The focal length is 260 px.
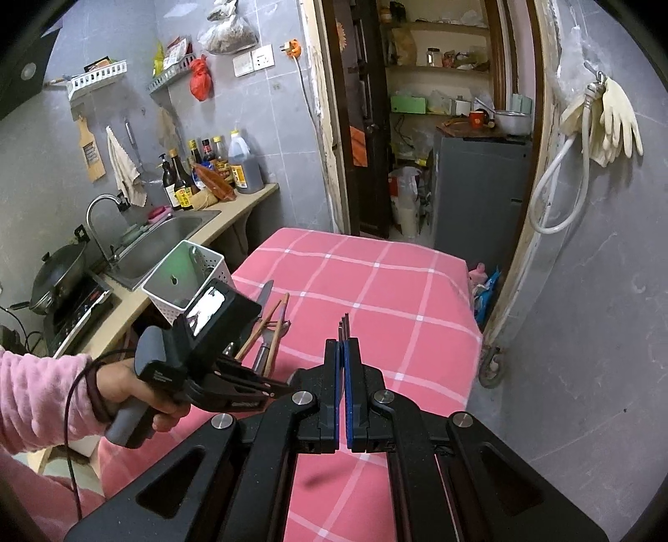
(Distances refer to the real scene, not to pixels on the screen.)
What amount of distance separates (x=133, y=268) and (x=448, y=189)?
137.7 centimetres

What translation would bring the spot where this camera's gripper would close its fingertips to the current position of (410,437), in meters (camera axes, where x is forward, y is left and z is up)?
(-0.070, -0.019, -0.007)

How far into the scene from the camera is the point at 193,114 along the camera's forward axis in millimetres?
825

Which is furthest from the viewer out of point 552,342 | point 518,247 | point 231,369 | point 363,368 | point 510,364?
point 510,364

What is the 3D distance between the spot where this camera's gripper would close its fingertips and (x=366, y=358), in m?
0.225

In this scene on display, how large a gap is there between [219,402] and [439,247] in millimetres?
1274

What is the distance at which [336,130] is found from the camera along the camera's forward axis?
0.756m

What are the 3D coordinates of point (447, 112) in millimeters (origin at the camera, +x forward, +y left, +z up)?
(1425, -798, 1208)

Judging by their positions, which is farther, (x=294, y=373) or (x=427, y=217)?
(x=427, y=217)

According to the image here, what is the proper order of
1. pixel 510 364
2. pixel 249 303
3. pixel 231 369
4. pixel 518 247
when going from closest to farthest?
pixel 249 303 < pixel 231 369 < pixel 518 247 < pixel 510 364

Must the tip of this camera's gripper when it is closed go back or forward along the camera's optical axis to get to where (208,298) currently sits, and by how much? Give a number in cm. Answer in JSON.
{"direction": "forward", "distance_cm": 8.9}

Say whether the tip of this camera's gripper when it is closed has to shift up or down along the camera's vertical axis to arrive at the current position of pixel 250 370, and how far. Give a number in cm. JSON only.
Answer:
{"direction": "down", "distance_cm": 6.6}

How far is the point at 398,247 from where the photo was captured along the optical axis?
525mm

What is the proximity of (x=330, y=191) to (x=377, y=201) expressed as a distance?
84.7 centimetres

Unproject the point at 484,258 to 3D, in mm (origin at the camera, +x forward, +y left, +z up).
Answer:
(1180, -777, 120)

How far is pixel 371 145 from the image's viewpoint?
1.431m

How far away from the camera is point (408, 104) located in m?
1.437

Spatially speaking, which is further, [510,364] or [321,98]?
[510,364]

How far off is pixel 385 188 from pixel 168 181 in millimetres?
1333

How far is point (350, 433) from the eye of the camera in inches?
2.69

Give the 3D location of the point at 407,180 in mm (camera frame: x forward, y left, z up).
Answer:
(1584, -480, 673)

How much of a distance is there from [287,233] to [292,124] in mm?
429

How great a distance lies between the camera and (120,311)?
488 millimetres

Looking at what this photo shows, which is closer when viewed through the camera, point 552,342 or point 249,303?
point 249,303

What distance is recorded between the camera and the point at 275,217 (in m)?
1.063

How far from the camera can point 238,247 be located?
42.20 inches

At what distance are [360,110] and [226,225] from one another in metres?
1.149
